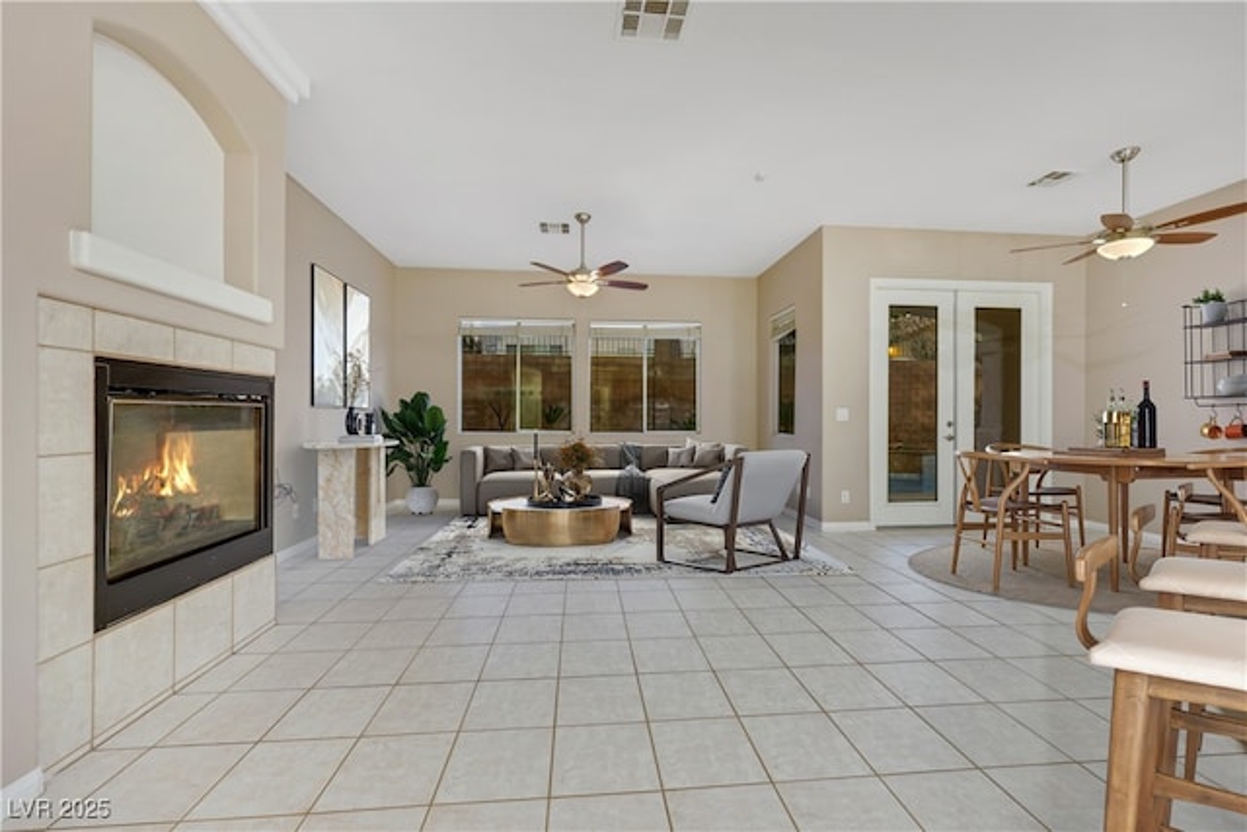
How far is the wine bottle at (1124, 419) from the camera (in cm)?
370.8
